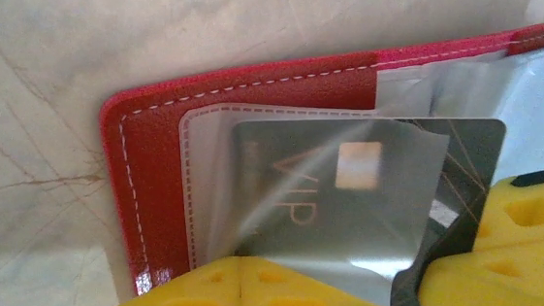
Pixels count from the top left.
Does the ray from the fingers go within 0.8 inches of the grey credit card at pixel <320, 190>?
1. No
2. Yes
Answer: 1.
